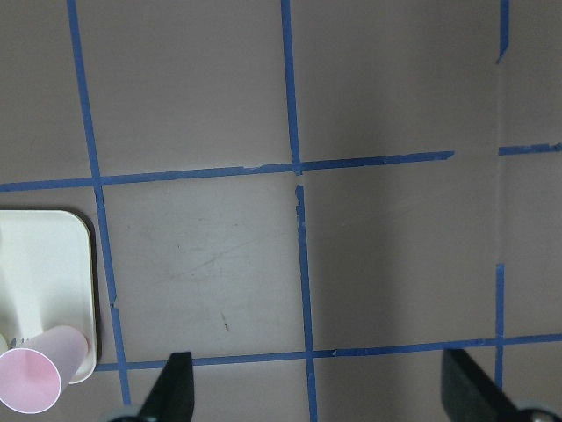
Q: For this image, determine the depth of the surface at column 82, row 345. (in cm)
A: Estimated at 50.0 centimetres.
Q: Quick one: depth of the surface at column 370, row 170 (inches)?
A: I'd say 19.1 inches.
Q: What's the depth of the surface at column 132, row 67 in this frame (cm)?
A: Close to 46.8 centimetres.
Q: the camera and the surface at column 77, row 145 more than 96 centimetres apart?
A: no
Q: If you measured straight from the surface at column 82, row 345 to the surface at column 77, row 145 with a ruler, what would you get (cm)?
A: 24.4 centimetres
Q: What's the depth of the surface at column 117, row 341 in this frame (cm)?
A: The depth is 51.9 centimetres.
